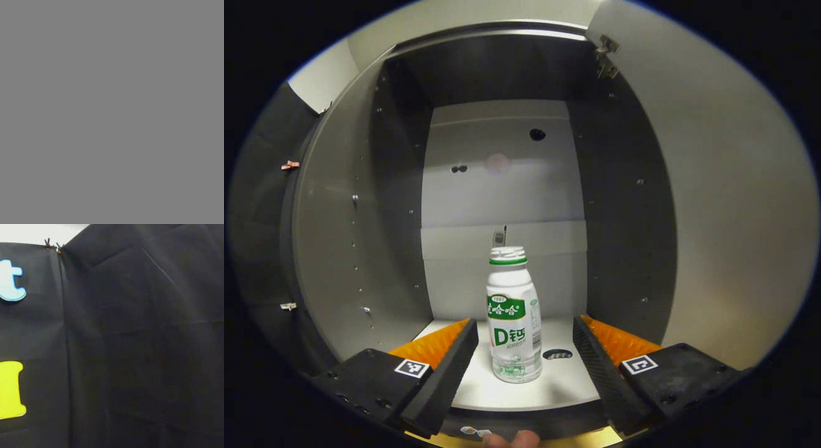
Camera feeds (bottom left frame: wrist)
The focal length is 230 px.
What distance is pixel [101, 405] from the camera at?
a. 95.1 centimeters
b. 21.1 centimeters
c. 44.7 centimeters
a
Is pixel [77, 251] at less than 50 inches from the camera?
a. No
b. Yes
b
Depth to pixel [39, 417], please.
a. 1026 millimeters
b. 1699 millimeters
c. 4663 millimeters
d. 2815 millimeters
a
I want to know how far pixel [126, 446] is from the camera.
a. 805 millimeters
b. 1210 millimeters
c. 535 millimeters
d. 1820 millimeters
a
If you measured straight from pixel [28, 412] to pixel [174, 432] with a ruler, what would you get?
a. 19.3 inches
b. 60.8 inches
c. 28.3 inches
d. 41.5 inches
c
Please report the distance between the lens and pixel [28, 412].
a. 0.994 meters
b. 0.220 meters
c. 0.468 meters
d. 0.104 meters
a
